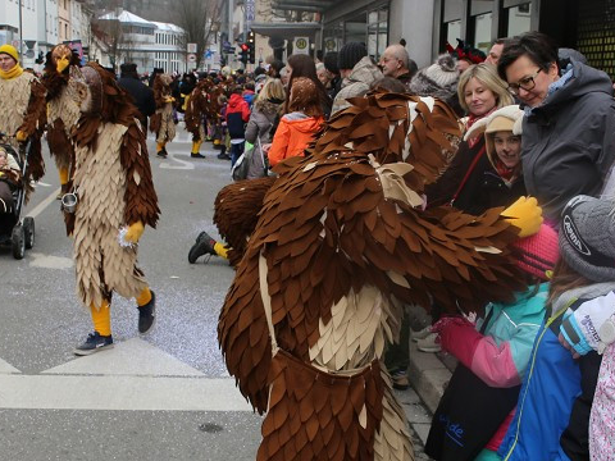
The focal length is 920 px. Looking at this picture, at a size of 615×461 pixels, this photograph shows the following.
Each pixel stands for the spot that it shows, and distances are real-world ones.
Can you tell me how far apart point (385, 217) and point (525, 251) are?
48 centimetres

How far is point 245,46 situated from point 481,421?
39.5 metres

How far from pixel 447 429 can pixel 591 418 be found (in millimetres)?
687

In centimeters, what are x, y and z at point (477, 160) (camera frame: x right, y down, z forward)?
(69, -28, 373)

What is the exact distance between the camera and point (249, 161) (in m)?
9.94

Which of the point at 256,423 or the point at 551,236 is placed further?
the point at 256,423

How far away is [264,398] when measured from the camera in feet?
10.3

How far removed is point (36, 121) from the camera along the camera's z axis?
6767 mm

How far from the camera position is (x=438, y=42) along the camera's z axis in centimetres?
1866

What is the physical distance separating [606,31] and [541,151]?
8346mm

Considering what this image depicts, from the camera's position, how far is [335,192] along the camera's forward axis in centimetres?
268

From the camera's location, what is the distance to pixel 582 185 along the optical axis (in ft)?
11.3

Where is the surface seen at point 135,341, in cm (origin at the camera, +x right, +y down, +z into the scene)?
(-120, 77, 638)

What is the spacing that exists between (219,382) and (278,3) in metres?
24.7

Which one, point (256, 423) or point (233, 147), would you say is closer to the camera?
point (256, 423)

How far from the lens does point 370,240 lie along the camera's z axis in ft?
8.75

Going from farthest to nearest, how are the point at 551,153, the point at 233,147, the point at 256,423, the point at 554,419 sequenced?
1. the point at 233,147
2. the point at 256,423
3. the point at 551,153
4. the point at 554,419

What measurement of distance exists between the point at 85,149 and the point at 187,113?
15.9 m

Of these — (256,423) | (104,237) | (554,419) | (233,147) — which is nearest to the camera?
(554,419)

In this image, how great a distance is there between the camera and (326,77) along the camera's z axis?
1117cm

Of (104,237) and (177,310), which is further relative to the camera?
(177,310)

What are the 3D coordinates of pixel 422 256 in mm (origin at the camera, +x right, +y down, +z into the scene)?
(329, 76, 2647)

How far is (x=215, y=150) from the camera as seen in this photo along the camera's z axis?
23.3 m
